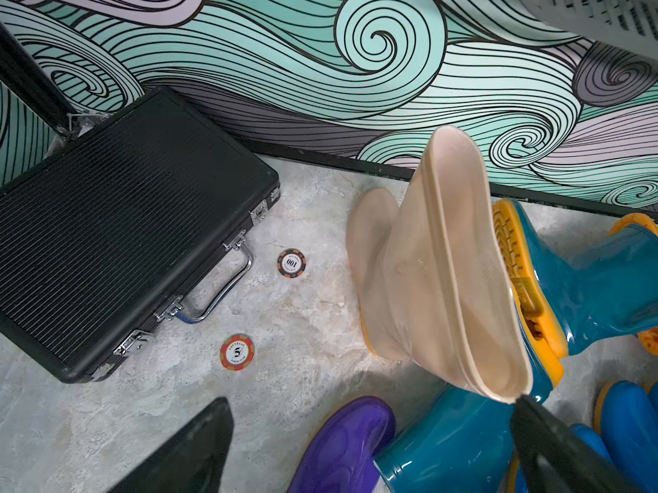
**Question:** What is the projected distance from the fingertips to the flat black case at x=113, y=229 along the approach direction?
**Answer:** Something like 23.6 cm.

**Question:** Would you need to slide right to line up with the flat black case at x=113, y=229? True or false?
**Answer:** False

